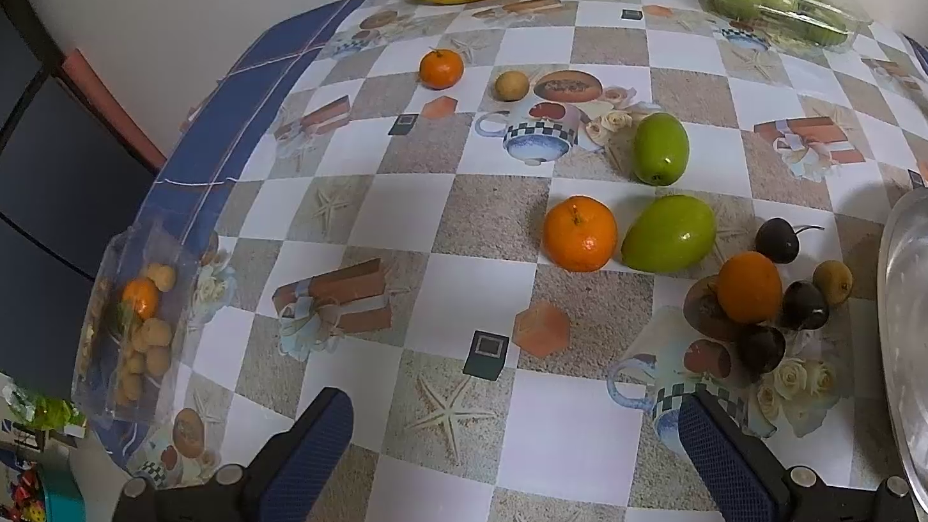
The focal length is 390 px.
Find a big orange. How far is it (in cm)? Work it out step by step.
Location: (580, 233)
Edges: (577, 272), (583, 196)
Size in pixels = sqrt((583 - 577)**2 + (272 - 196)**2) = 76 px
Physical size ~ 3.9 cm
Depth = focal length * physical size / size in pixels = 390 * 3.9 / 76 = 20.0 cm
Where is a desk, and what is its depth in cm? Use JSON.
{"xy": [570, 440], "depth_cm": 17.9}
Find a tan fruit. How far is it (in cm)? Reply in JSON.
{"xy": [510, 85], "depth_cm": 26.7}
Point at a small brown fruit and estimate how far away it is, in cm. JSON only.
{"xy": [833, 281], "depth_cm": 16.4}
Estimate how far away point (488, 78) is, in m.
0.301
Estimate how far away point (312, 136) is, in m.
0.317
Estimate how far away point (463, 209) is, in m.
0.248
